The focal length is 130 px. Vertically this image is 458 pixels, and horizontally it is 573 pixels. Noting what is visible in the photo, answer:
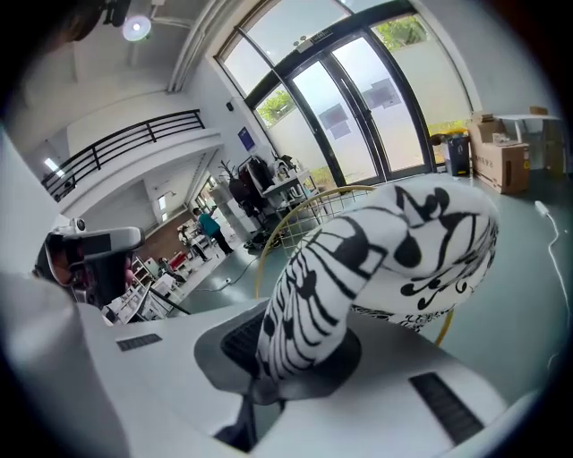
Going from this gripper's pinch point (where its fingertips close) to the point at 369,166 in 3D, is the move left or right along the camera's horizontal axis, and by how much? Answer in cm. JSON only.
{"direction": "right", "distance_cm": 144.7}

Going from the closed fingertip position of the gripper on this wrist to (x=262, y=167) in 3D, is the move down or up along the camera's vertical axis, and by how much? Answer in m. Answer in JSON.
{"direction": "up", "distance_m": 1.295}

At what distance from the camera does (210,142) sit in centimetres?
259.5

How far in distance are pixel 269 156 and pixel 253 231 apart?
193.7 cm

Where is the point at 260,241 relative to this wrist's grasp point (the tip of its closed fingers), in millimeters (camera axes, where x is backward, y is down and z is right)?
(-2174, 117, -409)

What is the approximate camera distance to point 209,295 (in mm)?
1697

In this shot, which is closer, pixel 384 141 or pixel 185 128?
pixel 384 141

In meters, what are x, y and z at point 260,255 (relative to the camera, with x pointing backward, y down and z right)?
(-2.082, 0.367, -0.381)

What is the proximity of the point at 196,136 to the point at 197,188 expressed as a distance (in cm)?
317.5

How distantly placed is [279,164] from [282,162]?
0.203 ft

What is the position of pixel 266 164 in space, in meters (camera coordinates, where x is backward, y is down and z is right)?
(-2.421, -1.311, -0.346)

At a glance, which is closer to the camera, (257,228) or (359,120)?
(359,120)

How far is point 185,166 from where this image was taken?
10.578ft

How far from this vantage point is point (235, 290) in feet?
5.031

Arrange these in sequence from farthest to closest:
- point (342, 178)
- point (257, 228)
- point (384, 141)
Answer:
point (257, 228), point (342, 178), point (384, 141)

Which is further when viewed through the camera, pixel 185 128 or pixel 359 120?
pixel 185 128

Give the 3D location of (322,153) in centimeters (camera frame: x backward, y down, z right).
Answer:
(-218.9, -142.7, 69.5)

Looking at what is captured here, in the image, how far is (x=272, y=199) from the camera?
216.1 cm

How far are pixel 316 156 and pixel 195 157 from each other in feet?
10.862

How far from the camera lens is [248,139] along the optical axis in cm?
244.7

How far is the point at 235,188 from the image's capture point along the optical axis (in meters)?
2.434

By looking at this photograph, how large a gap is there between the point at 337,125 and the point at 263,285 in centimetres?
261.3

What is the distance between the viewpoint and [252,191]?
260.8 cm

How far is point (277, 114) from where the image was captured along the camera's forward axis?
85.21 inches

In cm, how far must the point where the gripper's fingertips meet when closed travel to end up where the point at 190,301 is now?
250.0

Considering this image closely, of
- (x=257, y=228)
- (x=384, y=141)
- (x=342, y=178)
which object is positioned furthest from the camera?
(x=257, y=228)

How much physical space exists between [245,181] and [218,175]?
6.152 ft
